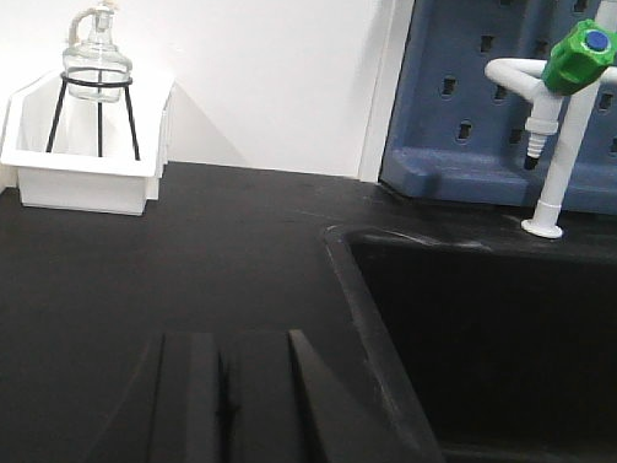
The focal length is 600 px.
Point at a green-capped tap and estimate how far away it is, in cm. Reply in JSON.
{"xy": [569, 87], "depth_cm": 47.9}
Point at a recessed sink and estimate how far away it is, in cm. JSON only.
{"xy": [483, 346], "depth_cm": 69.3}
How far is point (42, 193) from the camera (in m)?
0.645
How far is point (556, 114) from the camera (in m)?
0.510
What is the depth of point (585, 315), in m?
0.676
